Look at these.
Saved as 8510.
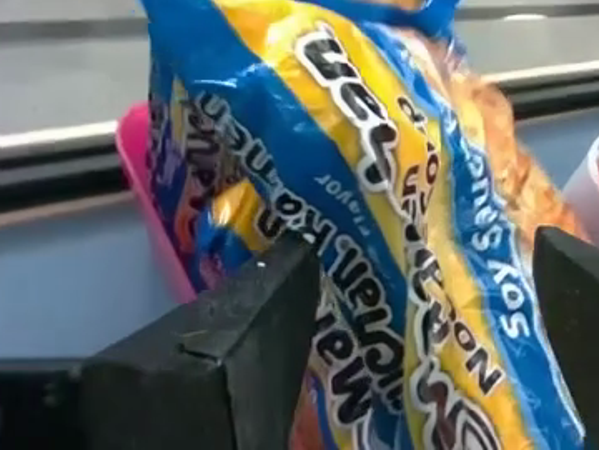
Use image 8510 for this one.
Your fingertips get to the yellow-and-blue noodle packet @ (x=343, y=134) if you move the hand 18 millimeters to the left, 20 millimeters up and 15 millimeters forward.
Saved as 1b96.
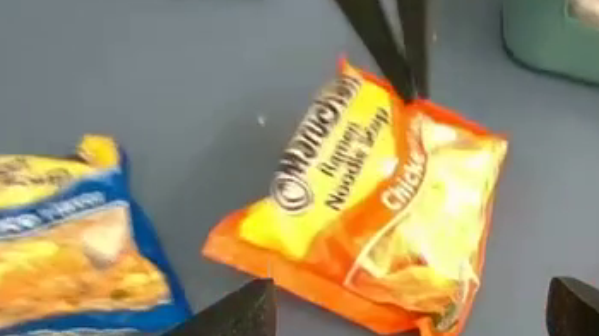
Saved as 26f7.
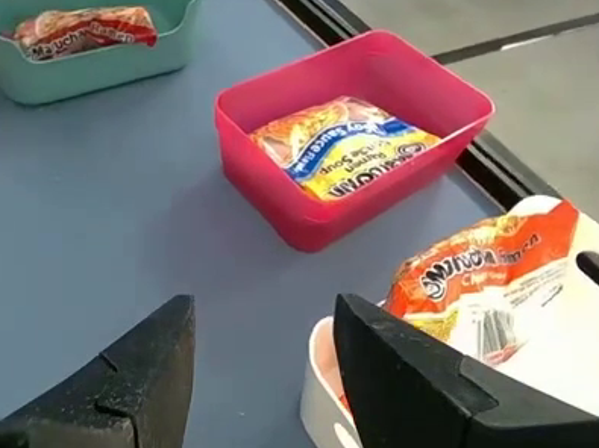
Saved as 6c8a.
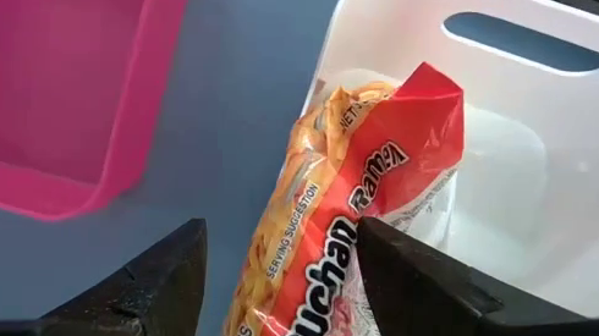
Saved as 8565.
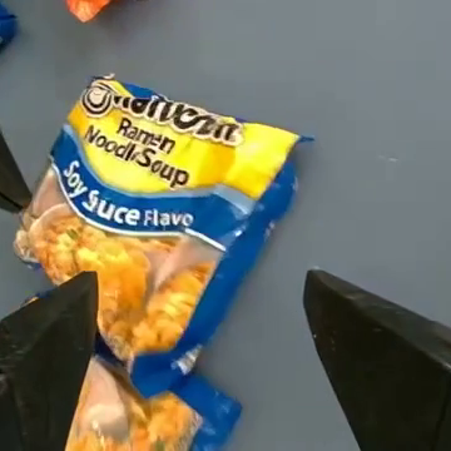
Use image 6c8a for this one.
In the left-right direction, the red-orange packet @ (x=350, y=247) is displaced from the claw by 14 millimeters to the right.
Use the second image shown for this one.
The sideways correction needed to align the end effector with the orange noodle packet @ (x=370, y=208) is 12 millimeters to the left.
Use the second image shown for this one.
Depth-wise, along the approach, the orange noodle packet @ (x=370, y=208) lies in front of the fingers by 141 millimeters.
